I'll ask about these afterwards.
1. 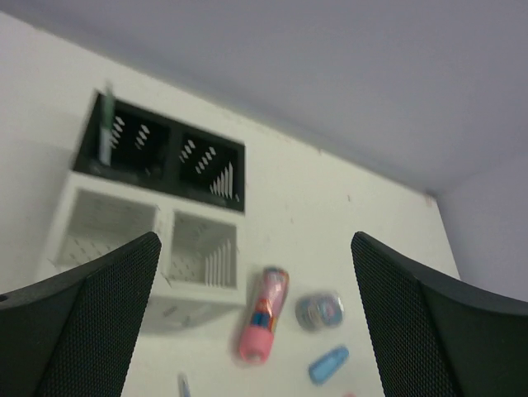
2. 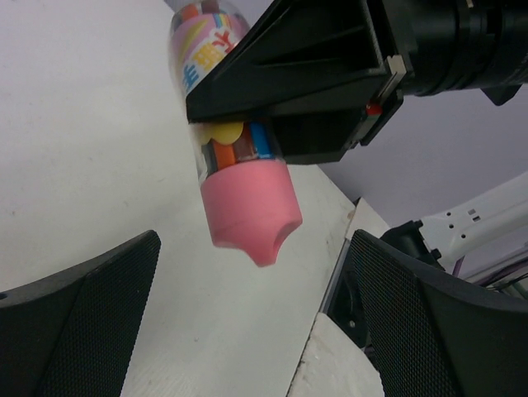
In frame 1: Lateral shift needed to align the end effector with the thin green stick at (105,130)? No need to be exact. left by 171 mm
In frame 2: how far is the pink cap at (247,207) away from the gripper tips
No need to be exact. 30 mm
